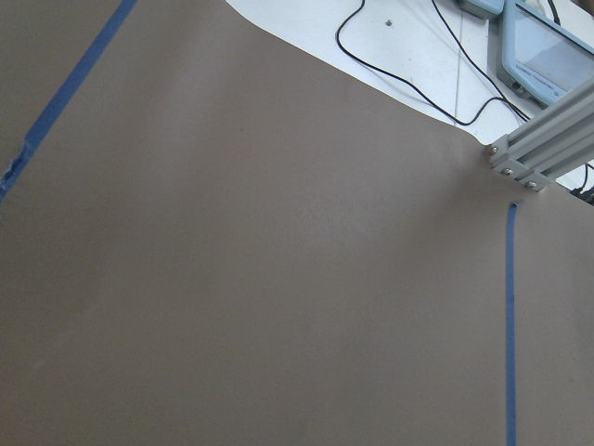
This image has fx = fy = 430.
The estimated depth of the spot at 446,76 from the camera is 667 millimeters.
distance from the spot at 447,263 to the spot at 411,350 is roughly 91 millimeters
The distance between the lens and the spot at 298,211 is 336 millimeters.
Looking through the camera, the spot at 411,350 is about 329 millimeters away.
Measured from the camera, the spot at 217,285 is 288 millimeters away.
